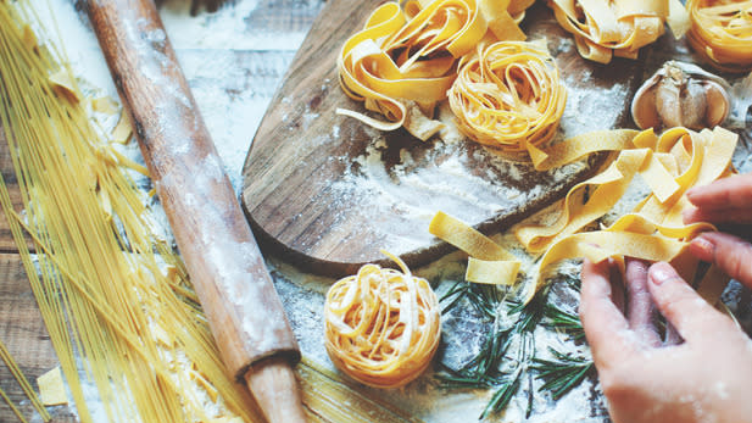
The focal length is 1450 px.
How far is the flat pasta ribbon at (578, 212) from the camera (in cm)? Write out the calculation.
Opposite edges: (438, 212), (726, 175)
Real size: about 14.9 cm
Size in pixels = sqrt((726 - 438)^2 + (212 - 175)^2) = 290 px
Depth = focal length * real size / size in pixels = 1450 * 14.9 / 290 = 74.5 cm
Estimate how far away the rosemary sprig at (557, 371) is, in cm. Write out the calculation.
Opposite edges: (540, 390), (585, 358)
Real size: about 2.8 cm
Size in pixels = sqrt((585 - 540)^2 + (390 - 358)^2) = 55 px
Depth = focal length * real size / size in pixels = 1450 * 2.8 / 55 = 73.8 cm
